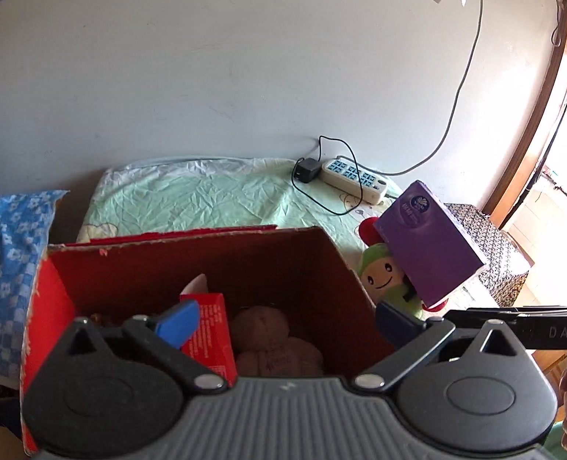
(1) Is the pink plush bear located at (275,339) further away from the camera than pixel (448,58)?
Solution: no
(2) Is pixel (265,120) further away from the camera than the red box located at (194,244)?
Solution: yes
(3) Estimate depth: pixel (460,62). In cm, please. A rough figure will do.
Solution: The camera is 62 cm from pixel (460,62).
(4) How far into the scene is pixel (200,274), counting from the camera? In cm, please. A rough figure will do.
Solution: Estimated at 28 cm.
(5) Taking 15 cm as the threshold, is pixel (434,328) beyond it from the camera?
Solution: no
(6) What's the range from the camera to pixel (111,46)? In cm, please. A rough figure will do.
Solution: It's roughly 37 cm from the lens.
